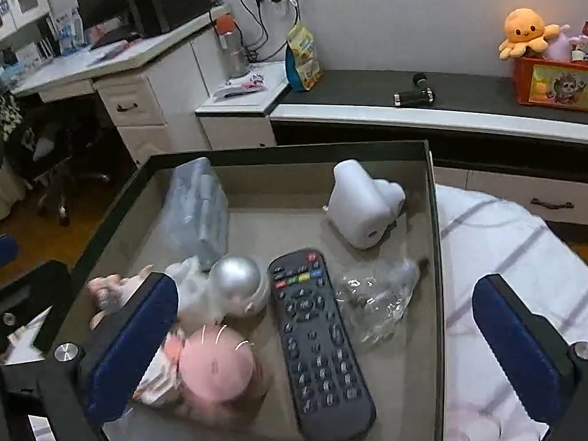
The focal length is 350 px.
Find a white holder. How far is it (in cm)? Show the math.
Location: (363, 205)
Opposite edges: (332, 191), (392, 225)
Apparent size = √((392 − 332)² + (225 − 191)²) = 69 px
Real size ≈ 5.2 cm
Depth = focal length × real size ÷ apparent size = 350 × 5.2 ÷ 69 = 26.4 cm
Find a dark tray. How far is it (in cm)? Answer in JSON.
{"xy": [436, 300], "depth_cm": 18.4}
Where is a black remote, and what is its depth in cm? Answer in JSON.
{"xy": [321, 340], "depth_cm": 20.4}
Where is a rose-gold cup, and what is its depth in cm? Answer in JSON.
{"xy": [214, 365], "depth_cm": 16.5}
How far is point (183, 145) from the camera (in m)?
1.186
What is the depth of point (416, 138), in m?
1.003
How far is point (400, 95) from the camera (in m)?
1.038
